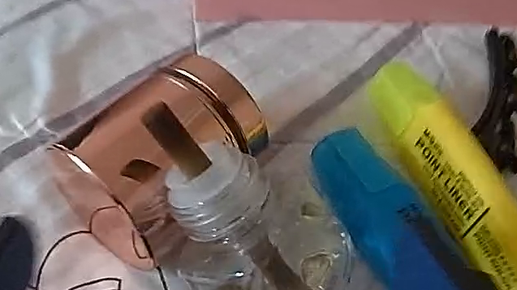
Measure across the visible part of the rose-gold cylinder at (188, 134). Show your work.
Physical size ≈ 6.1 cm
Edge pixels: (85, 220), (245, 89)
Apparent size = √((245 − 85)² + (220 − 89)²) = 207 px
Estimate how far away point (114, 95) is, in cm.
18.9
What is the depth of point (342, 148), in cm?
15.5
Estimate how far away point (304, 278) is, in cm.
13.2
